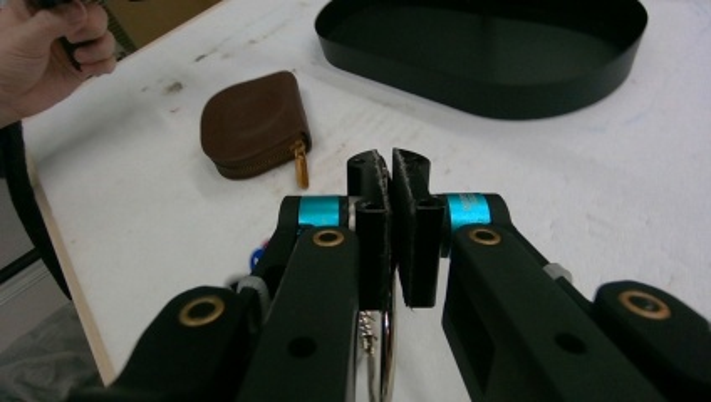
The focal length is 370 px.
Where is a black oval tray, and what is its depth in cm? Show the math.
Position in the image: (510, 59)
Endpoints: (327, 59), (633, 59)
Apparent size = 633 - 327 = 306 px
Real size ≈ 24.7 cm
Depth = focal length × real size / apparent size = 370 × 24.7 / 306 = 29.9 cm
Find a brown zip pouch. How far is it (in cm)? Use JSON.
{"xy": [255, 138], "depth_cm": 27.8}
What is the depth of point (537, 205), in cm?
20.9
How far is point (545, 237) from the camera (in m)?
0.196
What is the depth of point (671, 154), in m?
0.208
